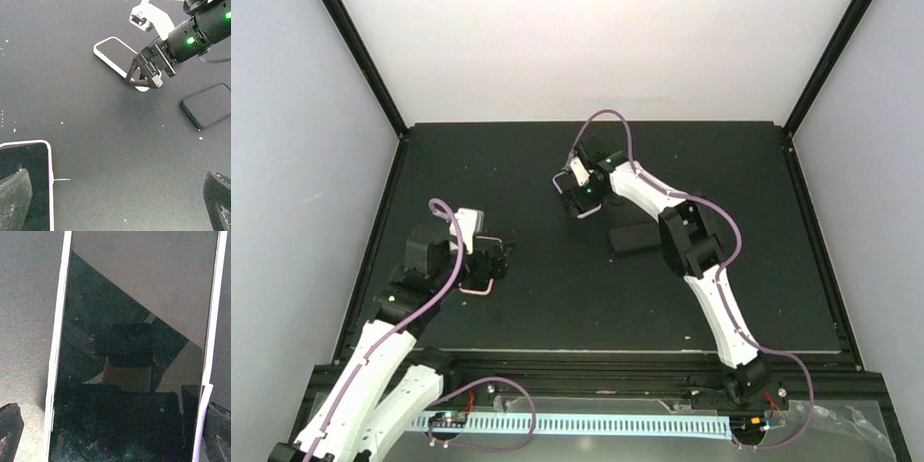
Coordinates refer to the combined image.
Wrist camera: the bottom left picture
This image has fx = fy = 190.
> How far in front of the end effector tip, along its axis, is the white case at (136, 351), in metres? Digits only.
0.018
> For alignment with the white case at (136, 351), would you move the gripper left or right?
right
